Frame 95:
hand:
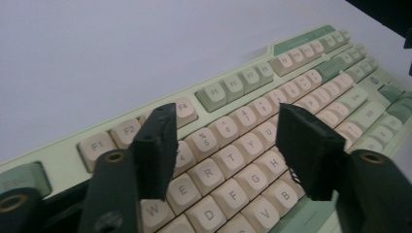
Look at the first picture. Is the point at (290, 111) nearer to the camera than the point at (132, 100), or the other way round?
point at (290, 111)
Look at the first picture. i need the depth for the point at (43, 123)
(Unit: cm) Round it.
16
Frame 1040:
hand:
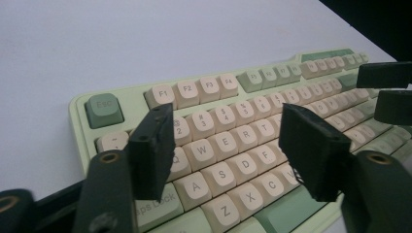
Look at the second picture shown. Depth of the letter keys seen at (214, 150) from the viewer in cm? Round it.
14
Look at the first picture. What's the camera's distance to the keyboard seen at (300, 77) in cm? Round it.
19
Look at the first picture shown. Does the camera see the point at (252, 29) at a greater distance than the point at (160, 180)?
yes
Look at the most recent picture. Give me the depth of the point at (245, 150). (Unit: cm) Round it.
15
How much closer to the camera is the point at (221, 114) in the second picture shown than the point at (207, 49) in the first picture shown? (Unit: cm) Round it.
9
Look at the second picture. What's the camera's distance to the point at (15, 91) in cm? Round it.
16
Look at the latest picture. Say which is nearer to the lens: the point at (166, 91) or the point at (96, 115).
point at (96, 115)
